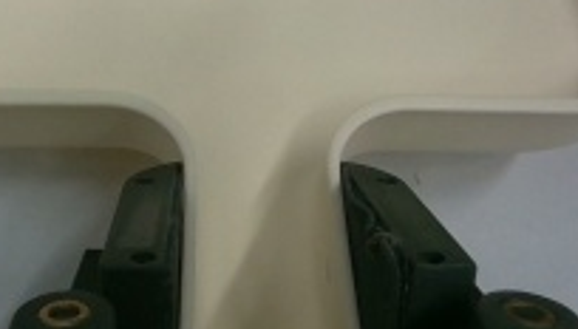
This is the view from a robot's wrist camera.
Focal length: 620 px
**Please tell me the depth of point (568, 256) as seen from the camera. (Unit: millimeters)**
About 151 mm.

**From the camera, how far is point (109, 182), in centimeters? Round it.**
About 13 cm.

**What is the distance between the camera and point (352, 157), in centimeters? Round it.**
About 11 cm.

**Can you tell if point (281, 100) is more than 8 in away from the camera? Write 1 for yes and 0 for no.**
0

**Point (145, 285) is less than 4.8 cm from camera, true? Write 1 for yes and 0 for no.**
0

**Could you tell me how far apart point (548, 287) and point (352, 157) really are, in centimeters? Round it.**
About 7 cm.

